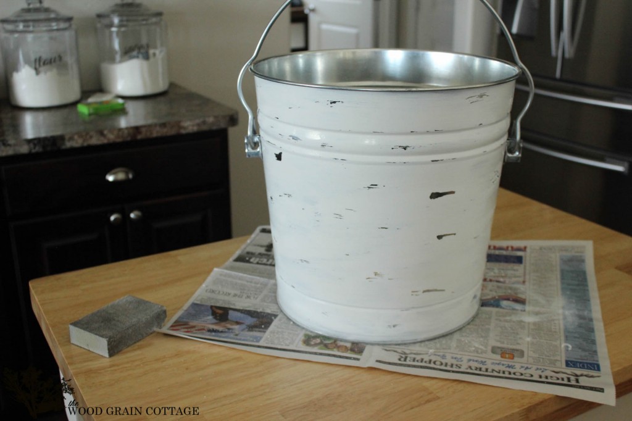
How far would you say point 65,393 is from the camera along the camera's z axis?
2.85ft

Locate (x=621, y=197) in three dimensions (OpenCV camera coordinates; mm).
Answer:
(1123, -49, 2338)

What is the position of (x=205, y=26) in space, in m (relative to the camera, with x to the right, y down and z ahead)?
(-0.36, -0.60, 2.09)

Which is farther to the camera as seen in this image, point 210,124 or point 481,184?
point 210,124

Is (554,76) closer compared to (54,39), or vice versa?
(54,39)

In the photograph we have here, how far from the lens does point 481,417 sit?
650 millimetres

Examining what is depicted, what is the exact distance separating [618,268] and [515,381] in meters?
0.40

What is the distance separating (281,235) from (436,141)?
0.24 metres

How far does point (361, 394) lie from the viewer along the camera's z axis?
0.69 metres

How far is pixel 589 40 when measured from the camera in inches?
89.3

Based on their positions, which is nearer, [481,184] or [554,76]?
[481,184]

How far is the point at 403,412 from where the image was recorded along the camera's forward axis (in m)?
0.66

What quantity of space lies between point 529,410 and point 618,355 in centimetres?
17

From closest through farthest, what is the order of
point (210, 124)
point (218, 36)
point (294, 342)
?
point (294, 342) < point (210, 124) < point (218, 36)

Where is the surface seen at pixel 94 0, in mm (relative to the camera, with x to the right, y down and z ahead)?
(-653, -620, 1875)

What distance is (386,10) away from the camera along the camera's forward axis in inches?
146

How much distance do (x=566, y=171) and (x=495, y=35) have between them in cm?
69

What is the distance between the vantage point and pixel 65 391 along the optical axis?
795mm

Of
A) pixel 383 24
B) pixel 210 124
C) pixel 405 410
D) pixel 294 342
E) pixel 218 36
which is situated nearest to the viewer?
pixel 405 410

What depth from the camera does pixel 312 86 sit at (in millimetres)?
672

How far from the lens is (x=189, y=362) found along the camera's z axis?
2.46 feet

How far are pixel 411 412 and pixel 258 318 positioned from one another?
0.87 feet

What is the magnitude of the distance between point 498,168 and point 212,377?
42 cm
